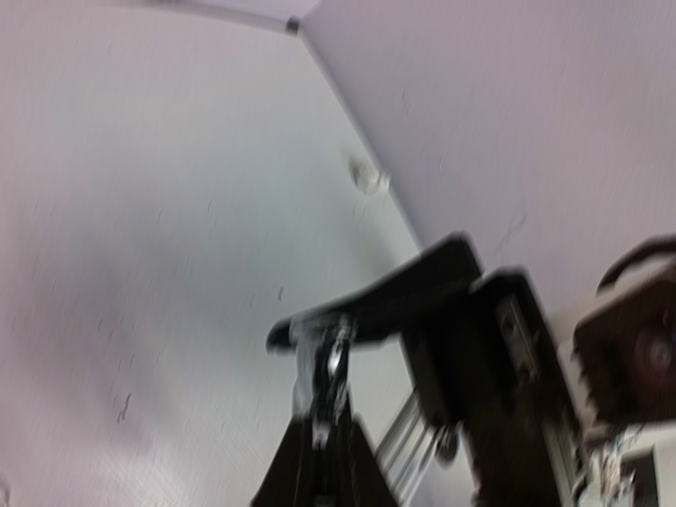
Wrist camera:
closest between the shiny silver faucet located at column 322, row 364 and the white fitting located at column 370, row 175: shiny silver faucet
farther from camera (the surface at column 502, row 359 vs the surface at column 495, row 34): surface at column 495, row 34
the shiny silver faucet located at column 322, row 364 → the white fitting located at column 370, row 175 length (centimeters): 54.6
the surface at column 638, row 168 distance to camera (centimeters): 46.5
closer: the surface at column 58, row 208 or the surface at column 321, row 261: surface at column 58, row 208
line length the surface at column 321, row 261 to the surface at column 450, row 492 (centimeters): 44.7
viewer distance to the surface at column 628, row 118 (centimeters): 44.9
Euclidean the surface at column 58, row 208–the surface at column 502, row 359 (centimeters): 33.5
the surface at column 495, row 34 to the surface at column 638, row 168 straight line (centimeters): 35.6
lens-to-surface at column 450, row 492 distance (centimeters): 48.4
